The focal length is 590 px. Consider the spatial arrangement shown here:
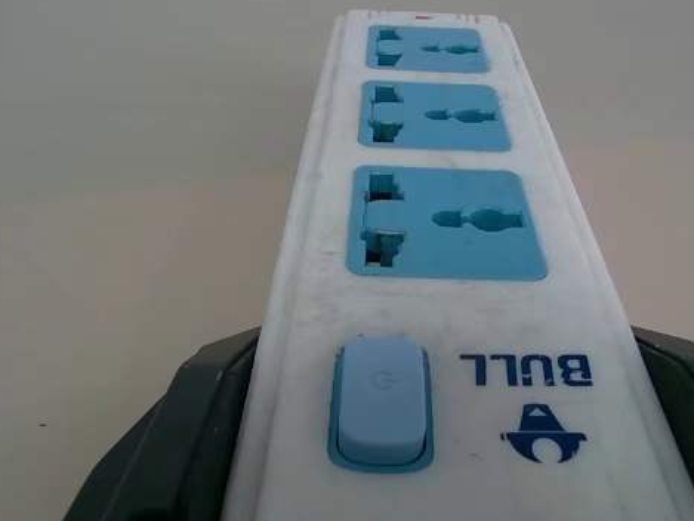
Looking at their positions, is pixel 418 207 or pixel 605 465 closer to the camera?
pixel 605 465

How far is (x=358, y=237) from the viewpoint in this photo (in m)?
0.097

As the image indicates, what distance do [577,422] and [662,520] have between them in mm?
14

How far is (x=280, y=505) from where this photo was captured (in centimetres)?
6.3

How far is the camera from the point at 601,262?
0.299 feet

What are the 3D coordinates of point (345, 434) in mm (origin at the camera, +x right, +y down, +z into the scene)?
(0, 20, 66)

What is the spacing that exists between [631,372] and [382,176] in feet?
0.188

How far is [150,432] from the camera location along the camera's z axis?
0.066 m

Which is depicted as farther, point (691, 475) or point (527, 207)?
point (527, 207)

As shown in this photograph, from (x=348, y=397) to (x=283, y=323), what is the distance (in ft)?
0.059

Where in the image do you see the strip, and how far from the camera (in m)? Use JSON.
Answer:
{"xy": [447, 240], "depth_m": 0.096}

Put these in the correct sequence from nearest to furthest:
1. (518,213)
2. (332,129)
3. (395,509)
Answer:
(395,509) → (518,213) → (332,129)

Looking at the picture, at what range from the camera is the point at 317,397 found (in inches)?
2.84

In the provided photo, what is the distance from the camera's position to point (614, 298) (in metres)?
0.085

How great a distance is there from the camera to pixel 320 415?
0.231 feet

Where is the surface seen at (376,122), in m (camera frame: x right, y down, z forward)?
(0.007, -0.030, 0.128)

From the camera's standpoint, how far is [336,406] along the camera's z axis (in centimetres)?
7.0

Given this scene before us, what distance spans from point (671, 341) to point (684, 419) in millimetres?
13
